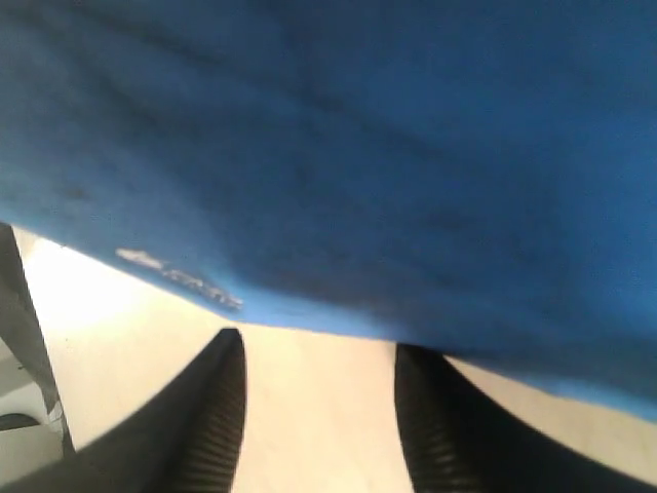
[request] is the point at 20,288 more distant from the lens than the point at 462,419
[reply] Yes
[request] How far does the camera sit from the point at 537,400?
[reply] 4.1 inches
[request] How far does the point at 180,377 lie from the point of view of this shot?
[reply] 3.6 inches
